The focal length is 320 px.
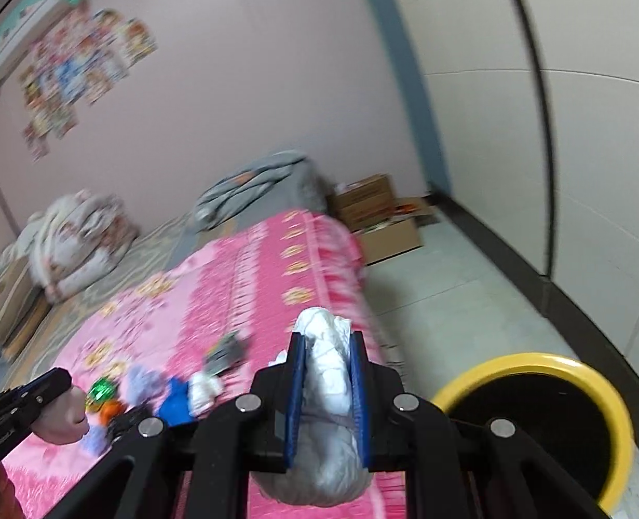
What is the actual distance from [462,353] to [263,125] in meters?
1.474

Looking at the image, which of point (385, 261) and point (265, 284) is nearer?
point (265, 284)

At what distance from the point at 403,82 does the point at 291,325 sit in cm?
148.9

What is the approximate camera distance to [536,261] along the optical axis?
34.63 inches

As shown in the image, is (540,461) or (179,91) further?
(179,91)

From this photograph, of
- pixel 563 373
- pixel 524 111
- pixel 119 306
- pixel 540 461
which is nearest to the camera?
pixel 540 461

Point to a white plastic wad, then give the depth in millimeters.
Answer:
(327, 380), 107 millimeters

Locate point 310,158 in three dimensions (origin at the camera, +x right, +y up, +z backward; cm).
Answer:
(-5.4, 57.1, -173.5)

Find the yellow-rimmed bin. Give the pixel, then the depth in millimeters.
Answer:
(543,421), 337 millimeters

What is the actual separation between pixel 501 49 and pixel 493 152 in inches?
15.23

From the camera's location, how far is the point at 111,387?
1.621 feet

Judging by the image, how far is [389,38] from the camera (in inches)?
51.90

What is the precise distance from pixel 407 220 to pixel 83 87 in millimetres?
2116

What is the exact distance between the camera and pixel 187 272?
89.7cm

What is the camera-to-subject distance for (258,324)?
0.542m

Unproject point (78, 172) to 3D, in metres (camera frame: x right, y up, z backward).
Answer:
(-1.610, 0.577, -1.619)

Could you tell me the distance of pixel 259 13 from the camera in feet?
4.258

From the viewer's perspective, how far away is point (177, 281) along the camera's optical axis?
0.840m

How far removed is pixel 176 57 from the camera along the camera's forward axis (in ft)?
4.506
